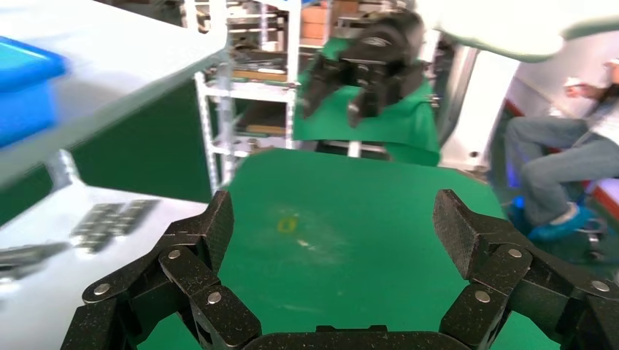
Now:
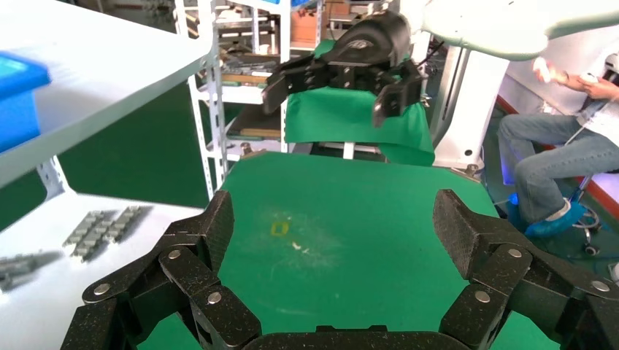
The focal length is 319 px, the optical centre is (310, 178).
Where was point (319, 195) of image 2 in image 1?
[325, 192]
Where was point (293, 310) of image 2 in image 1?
[298, 306]
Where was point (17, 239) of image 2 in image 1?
[26, 229]
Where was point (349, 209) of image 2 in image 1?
[355, 208]
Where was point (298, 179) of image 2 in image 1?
[304, 176]
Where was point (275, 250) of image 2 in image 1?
[281, 246]
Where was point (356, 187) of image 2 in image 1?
[363, 185]
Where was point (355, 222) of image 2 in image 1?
[362, 221]
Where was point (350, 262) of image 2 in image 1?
[356, 261]
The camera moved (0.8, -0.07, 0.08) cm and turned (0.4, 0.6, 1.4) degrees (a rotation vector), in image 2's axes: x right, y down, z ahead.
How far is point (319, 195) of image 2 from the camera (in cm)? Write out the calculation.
In image 1: (325, 192)
Lens distortion: small
Corrected for the turn = (325, 192) rotated by (-0.4, -0.6, -1.4) degrees = (322, 194)
Disparity in x = 322 - 319 = 3 px, too small to triangulate
Depth ≈ 67.1 cm
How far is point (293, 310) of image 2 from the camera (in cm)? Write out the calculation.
In image 1: (298, 306)
Lens distortion: small
Corrected for the turn = (298, 306) rotated by (-0.4, -0.6, -1.4) degrees = (298, 309)
Disparity in x = 298 - 293 = 5 px, too small to triangulate
Depth ≈ 45.2 cm
